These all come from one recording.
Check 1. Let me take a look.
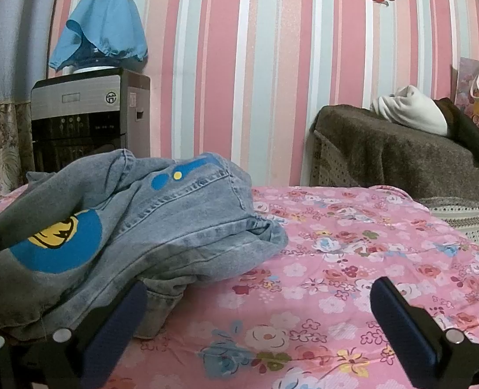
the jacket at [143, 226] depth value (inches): 10.1
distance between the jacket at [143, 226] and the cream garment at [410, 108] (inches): 31.8
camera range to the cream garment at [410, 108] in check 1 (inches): 27.0
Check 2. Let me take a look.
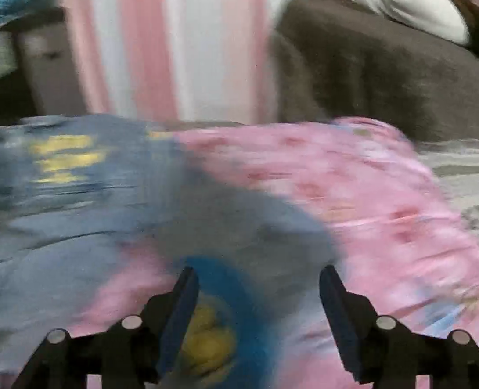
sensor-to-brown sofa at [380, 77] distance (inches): 12.8
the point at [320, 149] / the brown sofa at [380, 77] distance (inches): 5.8
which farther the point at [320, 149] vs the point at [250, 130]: point at [250, 130]
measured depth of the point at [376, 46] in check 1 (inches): 35.3
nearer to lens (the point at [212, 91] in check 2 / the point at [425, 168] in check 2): point at [425, 168] in check 2
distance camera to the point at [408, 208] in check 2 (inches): 9.5
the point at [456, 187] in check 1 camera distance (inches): 22.5
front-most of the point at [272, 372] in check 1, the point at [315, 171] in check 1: point at [272, 372] in check 1
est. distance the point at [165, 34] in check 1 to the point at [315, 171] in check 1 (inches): 31.4
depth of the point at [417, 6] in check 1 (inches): 32.0
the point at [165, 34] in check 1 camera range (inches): 34.7
